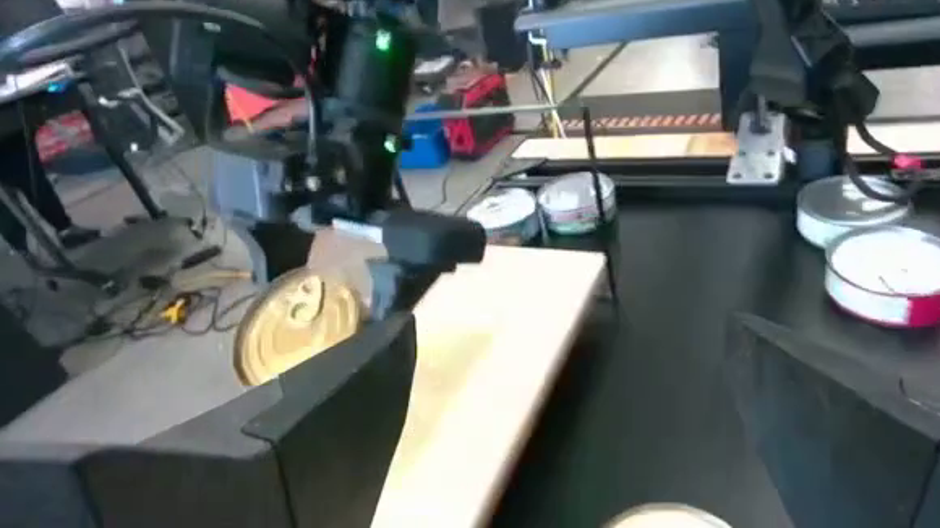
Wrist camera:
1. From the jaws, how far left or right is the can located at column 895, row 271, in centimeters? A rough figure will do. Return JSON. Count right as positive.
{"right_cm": 27}
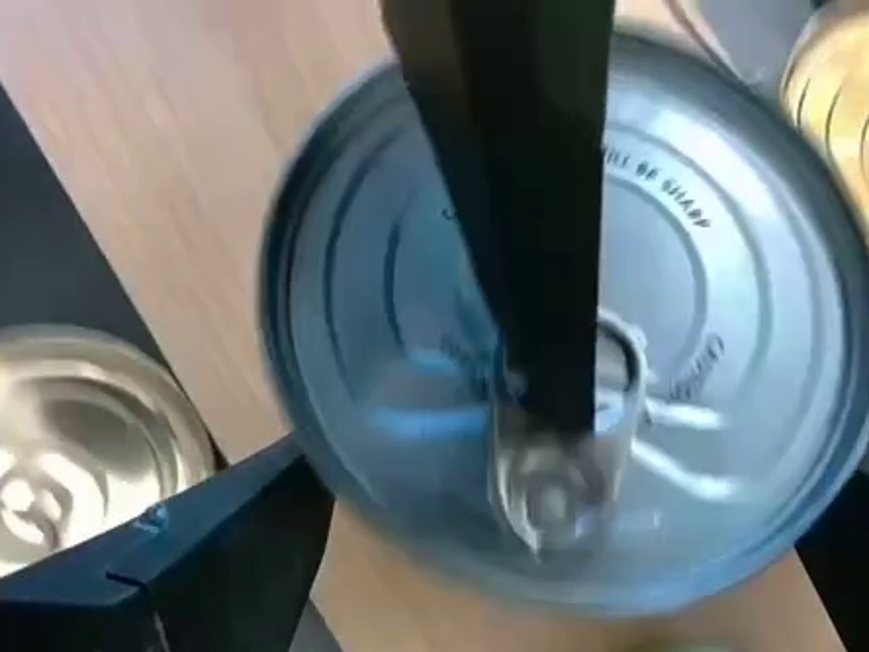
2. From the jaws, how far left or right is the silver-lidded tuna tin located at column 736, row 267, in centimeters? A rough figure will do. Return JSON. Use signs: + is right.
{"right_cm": 2}
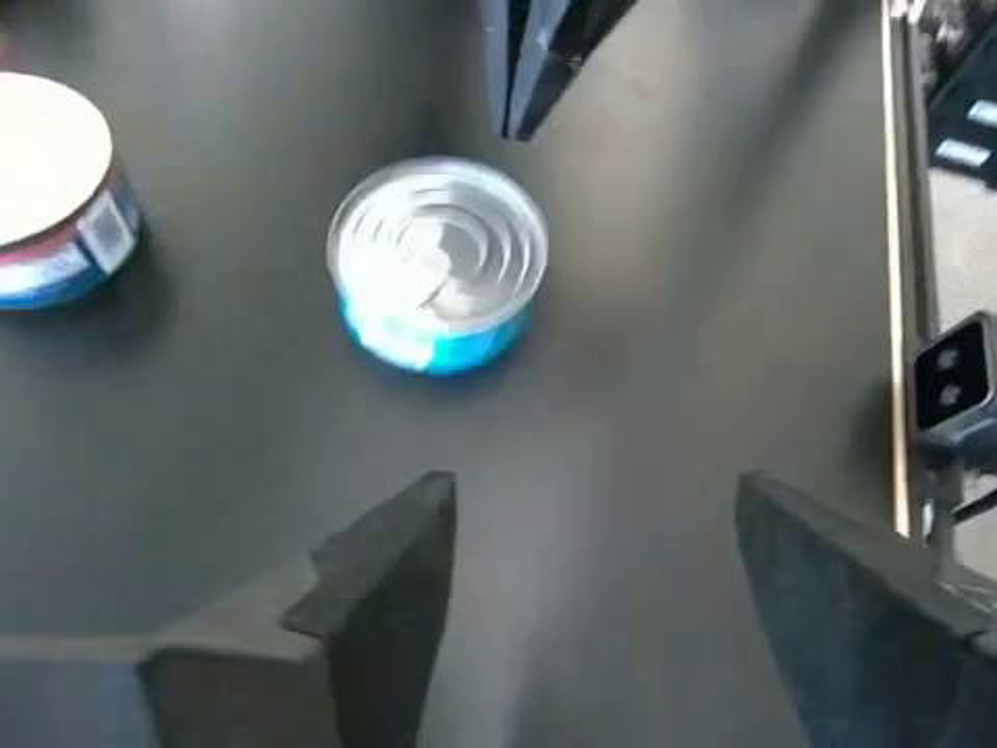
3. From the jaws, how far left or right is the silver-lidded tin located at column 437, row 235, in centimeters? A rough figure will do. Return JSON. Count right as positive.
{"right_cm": -5}
